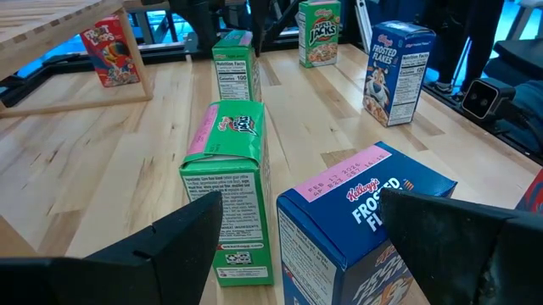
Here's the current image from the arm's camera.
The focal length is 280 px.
- L/R of the box @ (233, 63) w.r.t. gripper: Left
- the box @ (233, 63) forward offset from the gripper tips along the gripper's pointing direction: 22.6 cm
